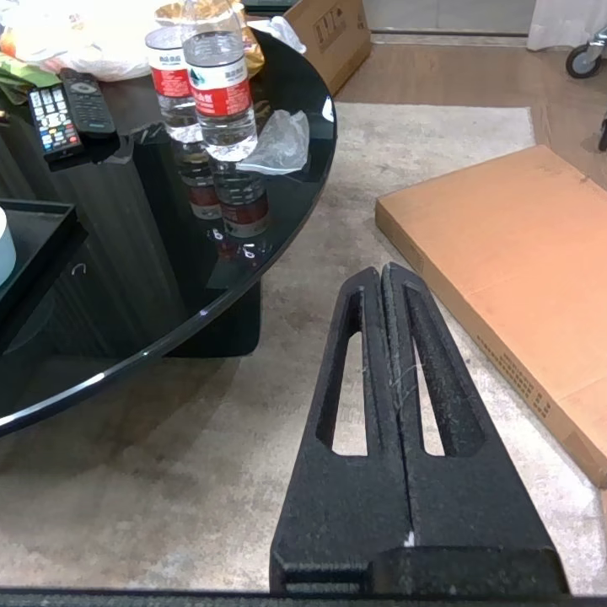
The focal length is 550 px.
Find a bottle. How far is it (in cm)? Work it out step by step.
Location: (214, 56)
Edges: (190, 83), (247, 75)
Span in the image = √((247 - 190)² + (83 - 75)²) = 58 px
Real span ≈ 6.3 cm
Depth = focal length × real span / span in the image = 550 × 6.3 / 58 = 59.7 cm
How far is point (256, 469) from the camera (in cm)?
85.6
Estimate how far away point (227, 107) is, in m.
0.614
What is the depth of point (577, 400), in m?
0.848
